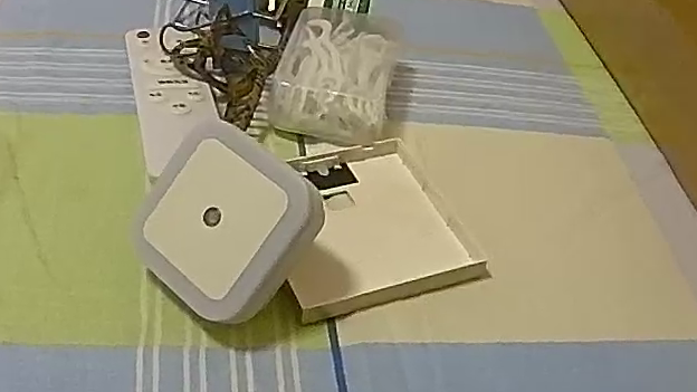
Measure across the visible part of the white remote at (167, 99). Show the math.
Actual size ≈ 3.7 cm
Opposite edges: (136, 104), (211, 92)
Size in the image = √((211 − 136)² + (104 − 92)²) = 76 px
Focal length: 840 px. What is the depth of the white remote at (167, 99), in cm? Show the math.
Distance = focal length × actual size / size in the image = 840 × 3.7 / 76 = 40.9 cm
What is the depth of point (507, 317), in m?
0.34
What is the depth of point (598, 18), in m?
0.51
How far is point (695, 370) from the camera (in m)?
0.34
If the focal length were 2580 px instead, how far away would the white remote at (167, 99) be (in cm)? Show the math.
Distance = focal length × actual size / size in the image = 2580 × 3.7 / 76 = 125.6 cm
